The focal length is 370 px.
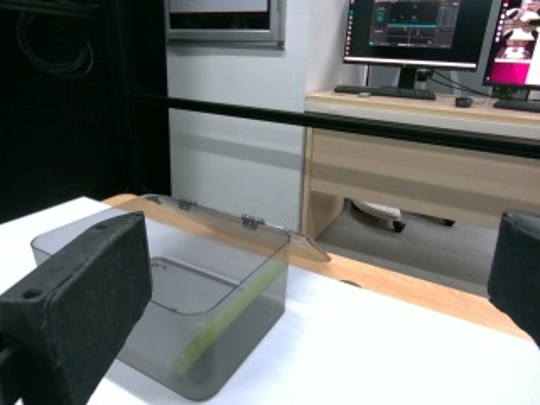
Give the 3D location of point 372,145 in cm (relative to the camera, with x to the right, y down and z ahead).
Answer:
(41.0, -22.7, 145.2)

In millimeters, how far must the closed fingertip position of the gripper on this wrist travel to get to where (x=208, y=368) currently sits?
248

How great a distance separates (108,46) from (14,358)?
1715 mm

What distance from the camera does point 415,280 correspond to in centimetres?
53.6

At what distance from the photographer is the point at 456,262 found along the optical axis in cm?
172.0

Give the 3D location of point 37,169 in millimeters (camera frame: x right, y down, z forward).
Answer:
(-920, -131, 1490)

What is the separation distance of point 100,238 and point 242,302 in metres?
0.262

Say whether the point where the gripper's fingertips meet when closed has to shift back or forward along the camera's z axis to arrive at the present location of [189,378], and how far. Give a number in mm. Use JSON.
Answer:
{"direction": "forward", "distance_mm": 199}

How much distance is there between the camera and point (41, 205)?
1538 mm

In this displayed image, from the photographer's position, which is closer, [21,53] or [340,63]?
[21,53]

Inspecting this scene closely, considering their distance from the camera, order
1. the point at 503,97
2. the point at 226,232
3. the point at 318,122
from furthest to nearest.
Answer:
the point at 503,97
the point at 318,122
the point at 226,232

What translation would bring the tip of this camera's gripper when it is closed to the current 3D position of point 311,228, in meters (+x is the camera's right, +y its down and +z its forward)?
(0.190, 0.121, 1.673)

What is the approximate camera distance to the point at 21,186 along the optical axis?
1454mm

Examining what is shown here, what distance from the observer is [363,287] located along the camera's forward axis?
52.0 cm

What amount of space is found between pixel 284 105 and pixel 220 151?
16.70 inches

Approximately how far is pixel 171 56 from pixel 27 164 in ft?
2.564

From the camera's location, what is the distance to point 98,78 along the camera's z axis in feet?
5.230

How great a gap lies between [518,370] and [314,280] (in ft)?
0.799

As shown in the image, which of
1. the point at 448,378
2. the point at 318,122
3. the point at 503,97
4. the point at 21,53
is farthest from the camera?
the point at 503,97

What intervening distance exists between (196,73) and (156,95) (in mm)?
264

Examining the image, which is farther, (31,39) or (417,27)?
(417,27)

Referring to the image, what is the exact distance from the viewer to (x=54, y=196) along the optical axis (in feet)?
5.155

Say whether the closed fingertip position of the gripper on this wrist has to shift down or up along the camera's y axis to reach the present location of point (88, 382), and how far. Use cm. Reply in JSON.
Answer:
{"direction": "down", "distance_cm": 2.7}

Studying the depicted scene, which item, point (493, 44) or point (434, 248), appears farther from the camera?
point (434, 248)

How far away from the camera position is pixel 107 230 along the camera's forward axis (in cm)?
8.5

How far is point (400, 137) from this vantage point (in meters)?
1.067

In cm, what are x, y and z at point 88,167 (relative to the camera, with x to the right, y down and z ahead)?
(-80.2, -15.4, 165.6)
